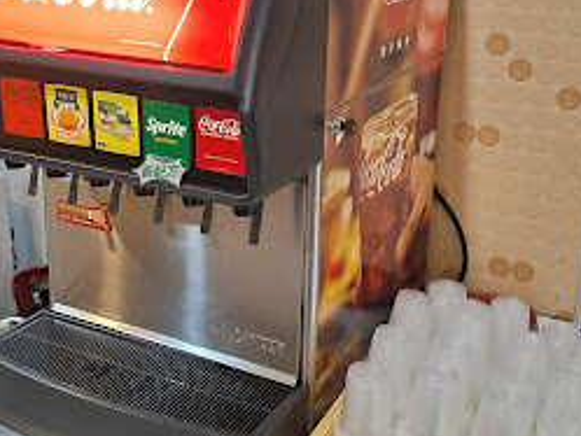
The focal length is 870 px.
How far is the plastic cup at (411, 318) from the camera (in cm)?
136.1
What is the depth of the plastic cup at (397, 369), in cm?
126.0
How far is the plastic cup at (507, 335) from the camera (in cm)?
135.5
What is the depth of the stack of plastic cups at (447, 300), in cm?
141.9
